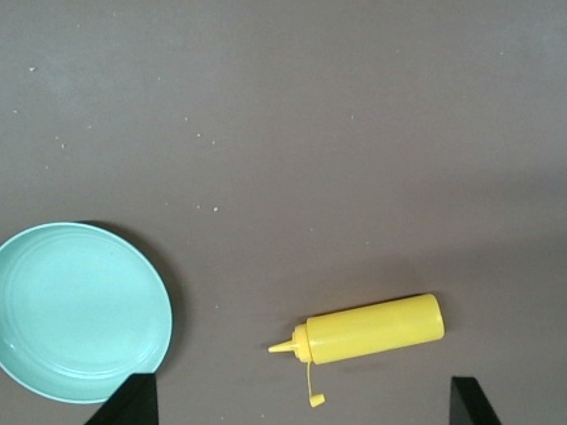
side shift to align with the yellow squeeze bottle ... 0.055 m right
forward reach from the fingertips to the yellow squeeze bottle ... 0.327 m
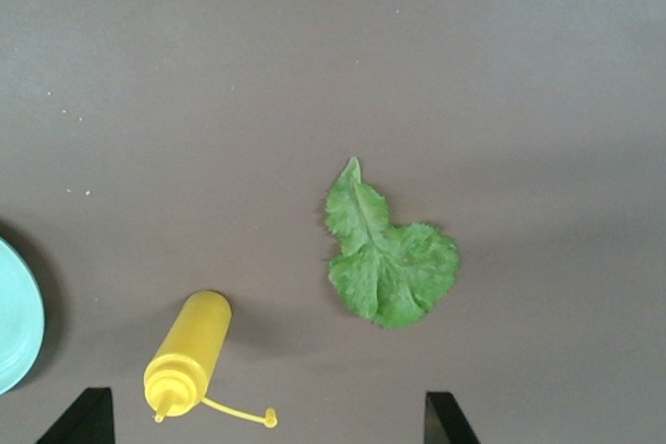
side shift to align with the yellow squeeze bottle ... 0.081 m left
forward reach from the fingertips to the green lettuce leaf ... 0.341 m
